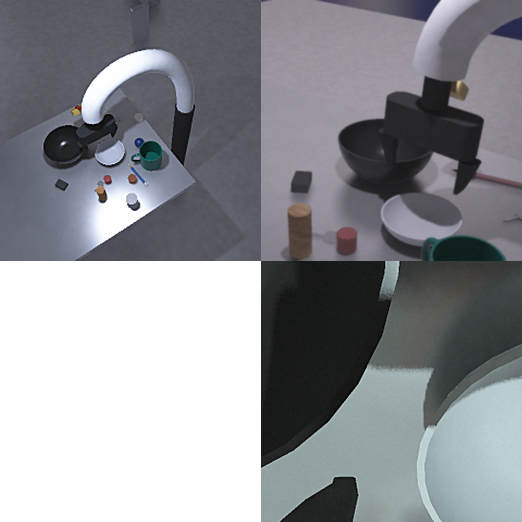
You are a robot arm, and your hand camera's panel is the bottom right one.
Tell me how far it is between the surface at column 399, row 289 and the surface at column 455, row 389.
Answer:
47 millimeters
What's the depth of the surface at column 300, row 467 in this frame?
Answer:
247 millimeters
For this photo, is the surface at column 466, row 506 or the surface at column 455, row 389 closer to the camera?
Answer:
the surface at column 455, row 389
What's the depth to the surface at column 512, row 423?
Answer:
212 millimeters
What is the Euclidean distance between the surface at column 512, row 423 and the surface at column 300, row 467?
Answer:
106 millimeters
